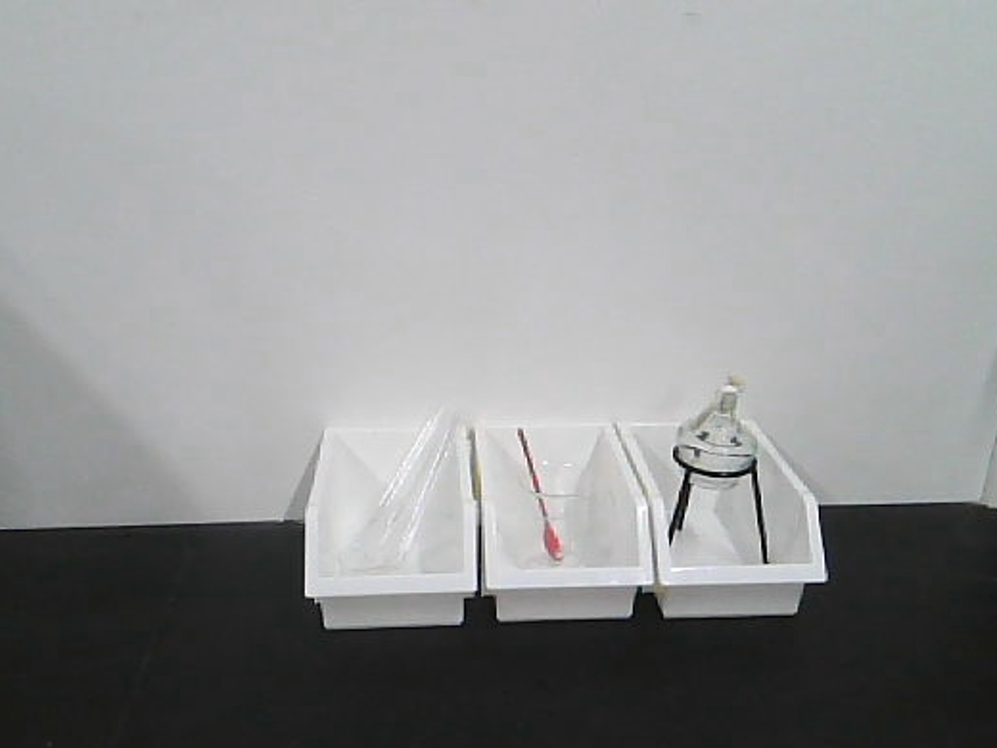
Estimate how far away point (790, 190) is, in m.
0.959
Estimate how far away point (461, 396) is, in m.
1.024
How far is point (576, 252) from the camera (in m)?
0.969
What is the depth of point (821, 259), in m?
0.994
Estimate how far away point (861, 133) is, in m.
0.939
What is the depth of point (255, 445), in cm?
102.8
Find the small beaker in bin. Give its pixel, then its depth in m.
(555, 516), 1.012 m
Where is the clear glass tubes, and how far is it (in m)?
(399, 486), 1.027 m
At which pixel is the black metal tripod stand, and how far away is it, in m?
(679, 511), 1.056 m
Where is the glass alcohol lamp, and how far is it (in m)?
(718, 432), 0.916 m
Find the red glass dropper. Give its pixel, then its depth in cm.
(551, 536), 98.8 cm
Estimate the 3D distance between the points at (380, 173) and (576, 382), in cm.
29.8
